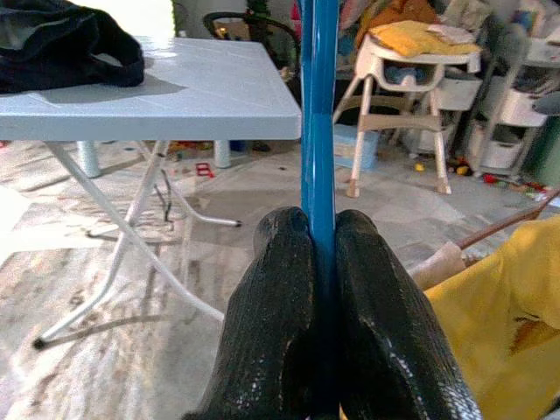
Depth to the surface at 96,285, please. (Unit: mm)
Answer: 1206mm
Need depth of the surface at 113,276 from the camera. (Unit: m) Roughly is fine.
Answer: 1.01m
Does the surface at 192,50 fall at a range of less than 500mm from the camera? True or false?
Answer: false
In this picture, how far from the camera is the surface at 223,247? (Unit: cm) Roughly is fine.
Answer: 139cm
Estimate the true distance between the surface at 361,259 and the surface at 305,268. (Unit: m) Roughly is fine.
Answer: 0.01m
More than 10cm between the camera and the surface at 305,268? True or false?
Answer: false
